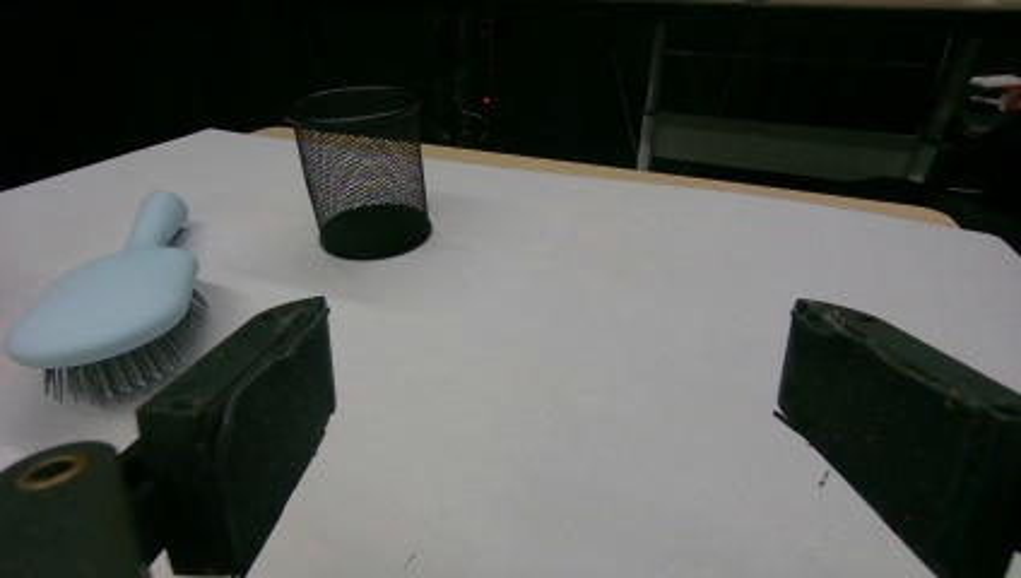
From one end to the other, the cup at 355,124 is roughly twelve centimetres.
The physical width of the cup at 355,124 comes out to eight centimetres.
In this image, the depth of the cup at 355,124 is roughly thirty-one centimetres.
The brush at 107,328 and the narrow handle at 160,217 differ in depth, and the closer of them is the brush.
